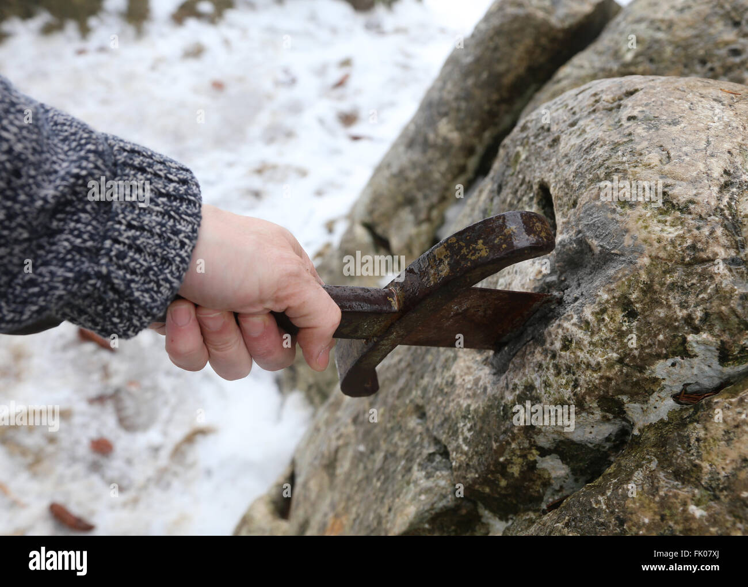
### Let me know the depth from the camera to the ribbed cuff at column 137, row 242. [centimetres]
36.4

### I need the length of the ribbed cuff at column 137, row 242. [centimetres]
10.5

